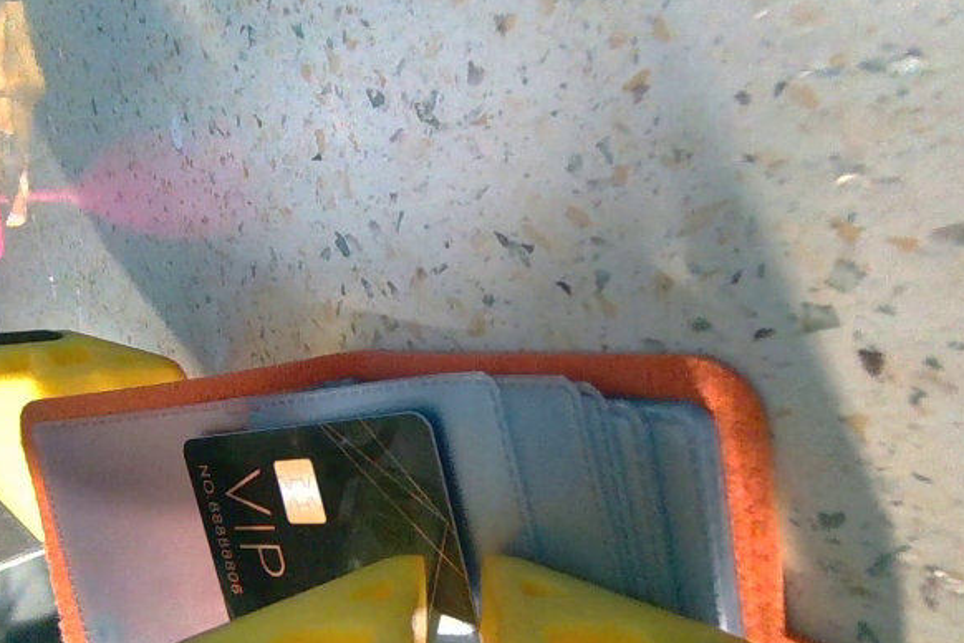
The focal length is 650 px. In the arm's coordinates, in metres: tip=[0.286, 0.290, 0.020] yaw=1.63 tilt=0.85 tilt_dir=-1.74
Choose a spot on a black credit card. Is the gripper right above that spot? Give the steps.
Black credit card: at (335, 506)
Where the gripper would land: (454, 589)
Gap right in the image ≈ -0.020 m
Gap up in the image ≈ 0.007 m
Image right, in the arm's axes = (cos(yaw), sin(yaw)) = (cos(1.63), sin(1.63)) = (-0.059, 0.998)
Image up, in the arm's axes = (-sin(yaw), cos(yaw)) = (-0.998, -0.059)
Move = gap right · image right + gap up · image up = -0.020 · (-0.059, 0.998) + 0.007 · (-0.998, -0.059) = (-0.006, -0.020) m
New position = tip + move = (0.286, 0.290) + (-0.006, -0.020) = (0.280, 0.270) m
Length of the move = √((-0.006)² + (-0.020)²) = 0.021 m
Lined up (within 0.02 m)? 0.021 ≥ 0.02, so no
